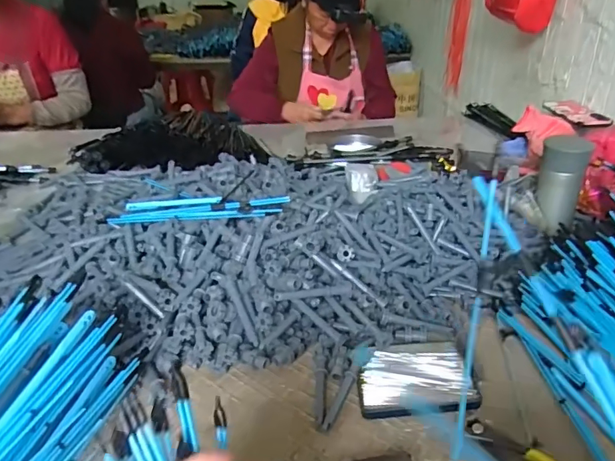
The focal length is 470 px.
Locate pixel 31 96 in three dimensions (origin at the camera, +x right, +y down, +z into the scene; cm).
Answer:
(-85.8, -42.1, 155.2)

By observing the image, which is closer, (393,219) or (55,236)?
(393,219)

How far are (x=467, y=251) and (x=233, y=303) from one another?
0.35 metres

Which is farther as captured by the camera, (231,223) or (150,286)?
(231,223)

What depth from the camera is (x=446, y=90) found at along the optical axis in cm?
181.8

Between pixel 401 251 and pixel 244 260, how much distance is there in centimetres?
22.6

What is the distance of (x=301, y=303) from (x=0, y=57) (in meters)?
1.42

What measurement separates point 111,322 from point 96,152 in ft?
2.30

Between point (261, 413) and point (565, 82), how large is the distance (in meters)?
1.03

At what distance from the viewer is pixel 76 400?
0.45m

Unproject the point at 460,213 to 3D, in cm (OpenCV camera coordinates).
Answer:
(24.6, -2.8, 72.8)

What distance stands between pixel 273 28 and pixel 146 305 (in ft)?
3.89

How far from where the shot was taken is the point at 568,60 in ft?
3.46

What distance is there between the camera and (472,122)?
1.36 meters

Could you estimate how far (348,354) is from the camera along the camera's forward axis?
53.9cm

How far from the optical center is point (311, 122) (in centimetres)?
149.6

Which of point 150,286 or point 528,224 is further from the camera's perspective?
point 528,224

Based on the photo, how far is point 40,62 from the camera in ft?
5.07

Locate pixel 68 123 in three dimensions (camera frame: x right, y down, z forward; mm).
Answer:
(-793, -358, 1644)

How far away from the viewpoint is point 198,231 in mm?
674

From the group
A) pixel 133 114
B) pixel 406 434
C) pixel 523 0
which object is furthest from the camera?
pixel 133 114

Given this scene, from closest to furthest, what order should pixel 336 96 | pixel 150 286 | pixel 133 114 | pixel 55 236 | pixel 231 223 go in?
pixel 150 286 < pixel 231 223 < pixel 55 236 < pixel 336 96 < pixel 133 114

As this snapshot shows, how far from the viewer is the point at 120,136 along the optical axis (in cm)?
109.6
